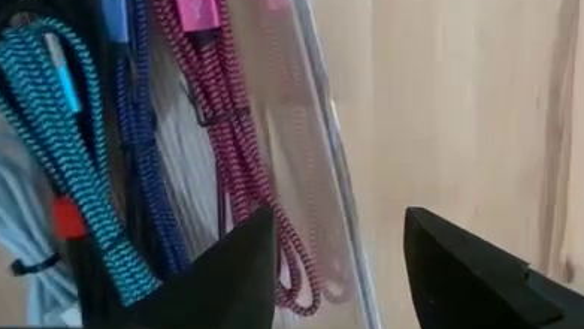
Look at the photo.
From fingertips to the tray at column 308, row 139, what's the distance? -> Roughly 4.2 inches.
